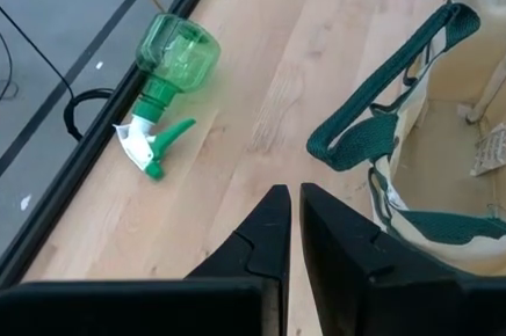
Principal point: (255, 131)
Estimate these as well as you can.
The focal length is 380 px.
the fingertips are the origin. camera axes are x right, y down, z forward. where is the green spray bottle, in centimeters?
[-9.4, -10.5, 30.0]
